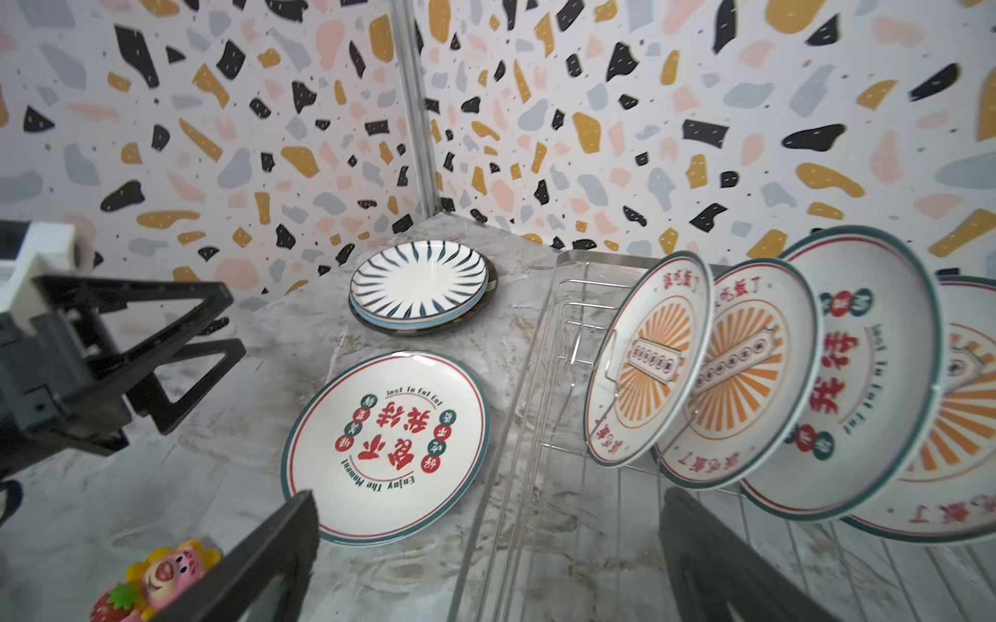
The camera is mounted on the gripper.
### Which way, left or right, should the red-character plate at pixel column 856, row 439 be dragged across the image to reach the frontmost plate at pixel column 651, row 351?
[A] left
[B] right
A

### For a robot that picked up the red-character plate at pixel column 856, row 439, which way would it carry it to reach the dish rack at pixel column 565, row 553, left or right in the frame?
[A] right
[B] left
B

### To put the dish rack at pixel column 565, row 553 at the frontmost plate at pixel column 651, row 351, which way in the frame must it move? Pick up or down.
[A] down
[B] up
B

### Picture the gripper moving 17 inches forward the way it points: would its fingertips end up short of the frontmost plate at pixel column 651, row 351?
[A] No
[B] Yes
A

### Which way in the image, up or down, should the robot move the dish rack at pixel column 565, row 553 to put it at the red-character plate at pixel column 856, row 439?
[A] down
[B] up
B

